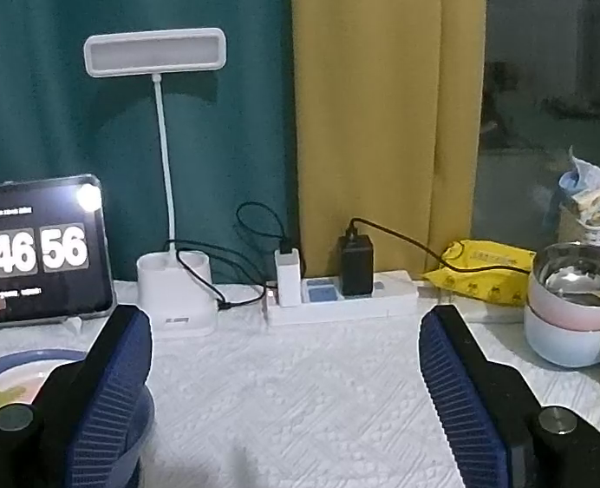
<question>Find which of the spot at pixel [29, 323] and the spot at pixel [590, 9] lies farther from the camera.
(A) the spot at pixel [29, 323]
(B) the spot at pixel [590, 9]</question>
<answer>(B)</answer>
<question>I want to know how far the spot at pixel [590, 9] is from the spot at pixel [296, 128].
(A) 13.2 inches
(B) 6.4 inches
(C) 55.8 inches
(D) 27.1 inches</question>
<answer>(D)</answer>
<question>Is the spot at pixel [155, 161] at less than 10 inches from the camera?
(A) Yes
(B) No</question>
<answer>(B)</answer>
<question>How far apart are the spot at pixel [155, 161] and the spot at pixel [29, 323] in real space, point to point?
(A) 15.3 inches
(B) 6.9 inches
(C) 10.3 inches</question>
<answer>(C)</answer>
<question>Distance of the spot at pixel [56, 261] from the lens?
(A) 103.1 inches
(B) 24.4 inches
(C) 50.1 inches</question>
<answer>(B)</answer>
